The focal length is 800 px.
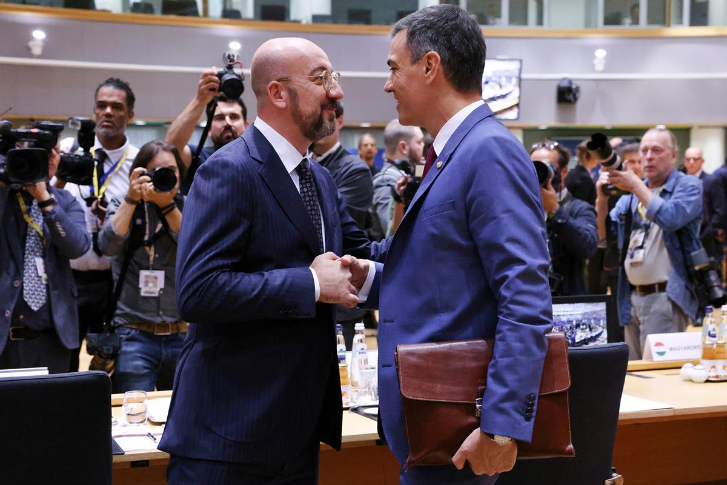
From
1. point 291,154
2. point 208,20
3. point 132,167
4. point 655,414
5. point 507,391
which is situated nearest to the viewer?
point 507,391

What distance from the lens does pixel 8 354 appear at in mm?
3324

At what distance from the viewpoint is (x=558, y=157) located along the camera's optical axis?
432 cm

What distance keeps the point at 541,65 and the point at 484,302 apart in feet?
36.4

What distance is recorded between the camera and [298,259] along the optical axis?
77.0 inches

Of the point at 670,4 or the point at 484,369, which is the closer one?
the point at 484,369

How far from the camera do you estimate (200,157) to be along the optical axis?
13.3 feet

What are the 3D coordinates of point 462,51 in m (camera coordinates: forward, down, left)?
(1.81, -0.43, -0.22)

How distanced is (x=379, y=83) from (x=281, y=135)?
32.1 ft

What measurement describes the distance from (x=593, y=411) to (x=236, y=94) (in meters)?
2.30

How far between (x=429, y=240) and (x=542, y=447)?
498 mm

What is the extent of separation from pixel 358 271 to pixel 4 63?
9.30 metres

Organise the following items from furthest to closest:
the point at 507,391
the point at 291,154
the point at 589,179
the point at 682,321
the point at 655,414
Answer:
1. the point at 589,179
2. the point at 682,321
3. the point at 655,414
4. the point at 291,154
5. the point at 507,391

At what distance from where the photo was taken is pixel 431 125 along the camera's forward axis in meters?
1.88

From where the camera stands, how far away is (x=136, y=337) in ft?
11.1

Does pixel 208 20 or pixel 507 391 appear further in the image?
pixel 208 20

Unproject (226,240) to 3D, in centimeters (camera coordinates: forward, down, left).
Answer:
(182, 0, 31)

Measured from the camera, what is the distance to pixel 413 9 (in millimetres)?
11461

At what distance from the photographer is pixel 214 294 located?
69.7 inches

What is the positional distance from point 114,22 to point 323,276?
9563 millimetres

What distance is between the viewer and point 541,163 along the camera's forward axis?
3.64 meters

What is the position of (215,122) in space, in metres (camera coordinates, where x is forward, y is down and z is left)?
(4.15, -0.62, 0.77)

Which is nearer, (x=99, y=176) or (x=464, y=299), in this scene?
(x=464, y=299)
